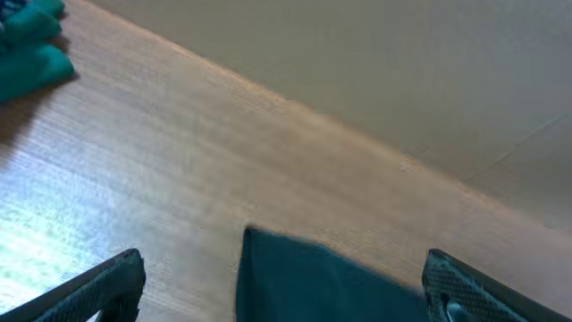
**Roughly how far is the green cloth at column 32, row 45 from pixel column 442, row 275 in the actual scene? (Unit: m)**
Approximately 0.313m.

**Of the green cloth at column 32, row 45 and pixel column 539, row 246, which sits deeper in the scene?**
That would be pixel column 539, row 246.

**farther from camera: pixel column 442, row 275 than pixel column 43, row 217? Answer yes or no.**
no

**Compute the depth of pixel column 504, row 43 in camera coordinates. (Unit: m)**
I'd estimate 0.216m.

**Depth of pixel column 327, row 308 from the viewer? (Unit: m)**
Its depth is about 0.192m.

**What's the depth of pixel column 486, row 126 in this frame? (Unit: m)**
Roughly 0.264m from the viewpoint.

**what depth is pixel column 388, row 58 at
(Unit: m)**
Maybe 0.251m.

